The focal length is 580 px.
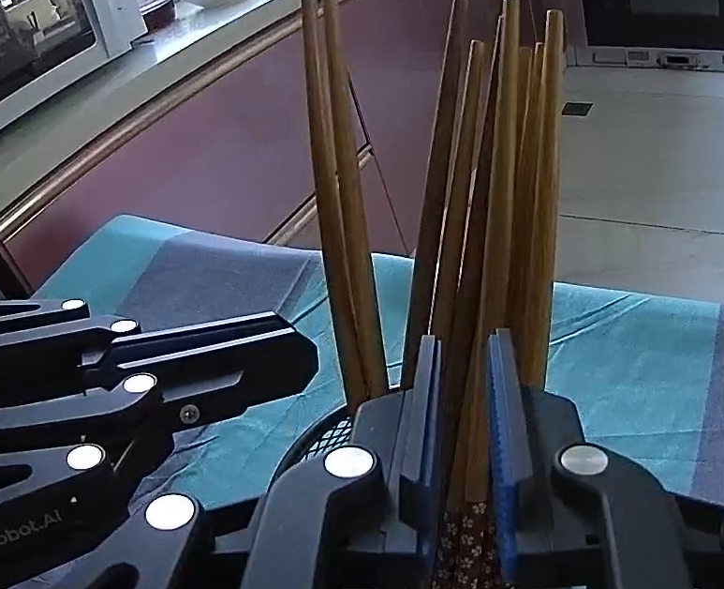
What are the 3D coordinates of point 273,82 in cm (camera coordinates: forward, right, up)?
(93.0, -16.1, 35.5)

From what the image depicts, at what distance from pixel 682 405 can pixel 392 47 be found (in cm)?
112.7

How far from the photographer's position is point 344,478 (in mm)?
83

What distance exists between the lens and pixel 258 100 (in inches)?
36.04

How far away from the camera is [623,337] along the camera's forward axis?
0.904 feet

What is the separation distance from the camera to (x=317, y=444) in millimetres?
186

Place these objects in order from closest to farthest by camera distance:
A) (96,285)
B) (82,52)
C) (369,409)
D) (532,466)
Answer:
(532,466), (369,409), (96,285), (82,52)

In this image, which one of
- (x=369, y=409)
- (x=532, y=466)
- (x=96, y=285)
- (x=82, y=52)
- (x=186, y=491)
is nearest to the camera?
(x=532, y=466)

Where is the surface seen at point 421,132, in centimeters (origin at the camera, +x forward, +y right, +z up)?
(135.5, 14.2, 39.1)

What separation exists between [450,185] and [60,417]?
0.12 metres

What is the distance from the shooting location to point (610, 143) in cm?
168.3

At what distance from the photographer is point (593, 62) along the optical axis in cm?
210.3

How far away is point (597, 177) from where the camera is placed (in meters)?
1.57

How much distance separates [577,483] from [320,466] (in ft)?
0.12

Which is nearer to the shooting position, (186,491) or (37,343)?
(37,343)

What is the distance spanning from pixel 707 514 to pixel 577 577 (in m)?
0.02

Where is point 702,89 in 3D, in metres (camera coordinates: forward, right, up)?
(1.750, 1.247, 0.736)

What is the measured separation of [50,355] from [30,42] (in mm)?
826

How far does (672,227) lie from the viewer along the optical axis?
4.325 feet

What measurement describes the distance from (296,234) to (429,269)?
0.90 meters

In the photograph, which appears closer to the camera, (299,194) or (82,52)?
(82,52)

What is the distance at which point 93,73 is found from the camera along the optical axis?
2.801 feet

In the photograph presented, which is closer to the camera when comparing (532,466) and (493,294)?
(532,466)
